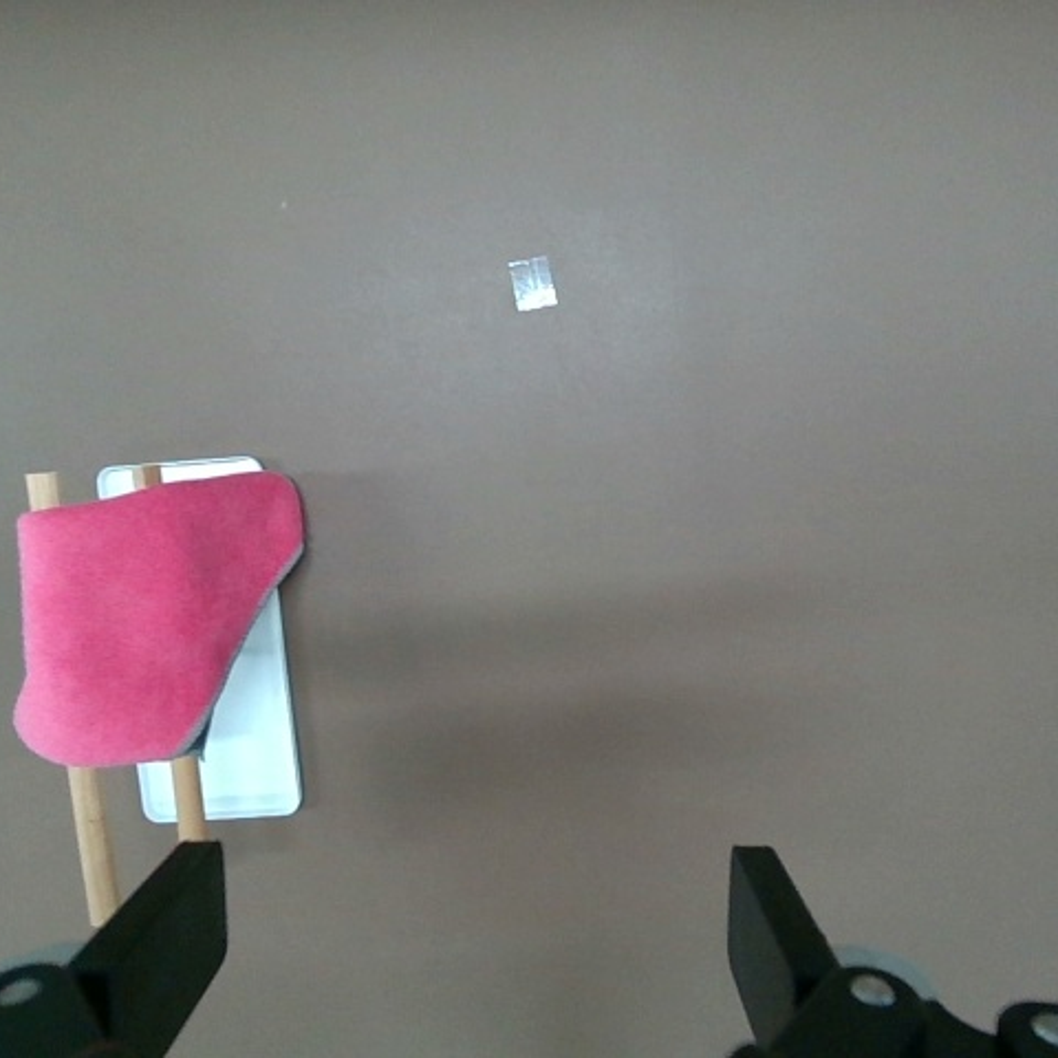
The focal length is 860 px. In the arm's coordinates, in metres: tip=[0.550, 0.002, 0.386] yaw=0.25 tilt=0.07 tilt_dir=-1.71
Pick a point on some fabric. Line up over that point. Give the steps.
Fabric: at (144, 585)
Where the gripper would land: (535, 543)
Error right in the picture ≈ -0.200 m
Error up in the picture ≈ 0.001 m
Picture right, in the arm's axes = (cos(yaw), sin(yaw)) = (cos(0.25), sin(0.25)) = (0.969, 0.247)
Picture up, in the arm's axes = (-sin(yaw), cos(yaw)) = (-0.247, 0.969)
Move = error right × picture right + error up × picture up = -0.200 × (0.969, 0.247) + 0.001 × (-0.247, 0.969) = (-0.194, -0.048) m
Goal = tip + move = (0.550, 0.002) + (-0.194, -0.048) = (0.356, -0.046) m
Length of the move = √((-0.194)² + (-0.048)²) = 0.200 m
Lined up before the move (within 0.02 m)? 0.200 ≥ 0.02, so no
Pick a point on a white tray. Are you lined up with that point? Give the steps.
White tray: at (252, 781)
Where the gripper would land: (535, 543)
Error right in the picture ≈ -0.192 m
Error up in the picture ≈ -0.154 m
Picture right, in the arm's axes = (cos(yaw), sin(yaw)) = (cos(0.25), sin(0.25)) = (0.969, 0.247)
Picture up, in the arm's axes = (-sin(yaw), cos(yaw)) = (-0.247, 0.969)
Move = error right × picture right + error up × picture up = -0.192 × (0.969, 0.247) + (-0.154) × (-0.247, 0.969) = (-0.148, -0.197) m
Goal = tip + move = (0.550, 0.002) + (-0.148, -0.197) = (0.402, -0.195) m
Length of the move = √((-0.148)² + (-0.197)²) = 0.246 m
Lined up (within 0.02 m)? 0.246 ≥ 0.02, so no
